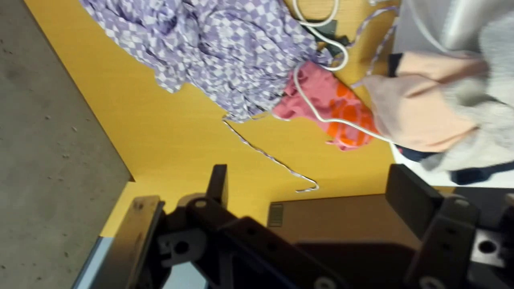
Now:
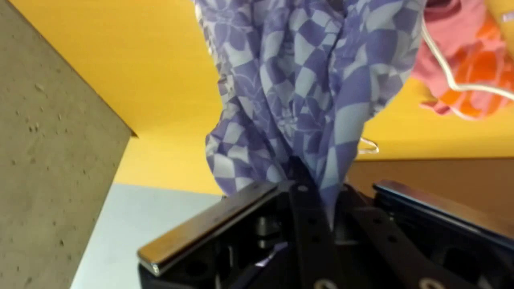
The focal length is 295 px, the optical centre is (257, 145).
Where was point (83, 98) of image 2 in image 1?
[100, 142]
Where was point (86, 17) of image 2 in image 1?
[116, 86]
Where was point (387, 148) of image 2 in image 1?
[326, 185]
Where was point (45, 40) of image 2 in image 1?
[84, 101]
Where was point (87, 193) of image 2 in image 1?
[91, 216]
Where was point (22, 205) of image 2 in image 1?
[47, 212]
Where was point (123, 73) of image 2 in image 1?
[132, 124]
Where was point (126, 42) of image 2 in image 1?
[139, 102]
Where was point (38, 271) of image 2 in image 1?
[46, 270]
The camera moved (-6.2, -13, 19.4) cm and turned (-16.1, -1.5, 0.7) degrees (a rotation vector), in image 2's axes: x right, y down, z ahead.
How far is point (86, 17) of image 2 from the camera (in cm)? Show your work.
In image 1: (116, 86)
Lens distortion: small
Without the rotation = (116, 86) rotated by (16.1, 1.5, -0.7) degrees = (110, -5)
Parallax in x = 110 - 86 = 24 px
Pixels from centre = 110 - 257 = -147 px
Depth = (focal length * move right - pixels from centre * move ahead) / parallax = (295 * (-6.2) - (-147) * 19.4) / 24 = (-1829 - (-2851.8)) / 24 = 1022.8 / 24 = 42.6 cm
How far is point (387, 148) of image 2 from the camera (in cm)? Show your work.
In image 1: (326, 185)
Lens distortion: small
Without the rotation = (326, 185) rotated by (16.1, 1.5, -0.7) degrees = (334, 101)
Parallax in x = 334 - 387 = -53 px
Pixels from centre = 334 - 257 = 77 px
Depth = (focal length * move right - pixels from centre * move ahead) / parallax = (295 * (-6.2) - 77 * 19.4) / (-53) = (-1829 - 1493.8) / (-53) = -3322.8 / (-53) = 62.7 cm
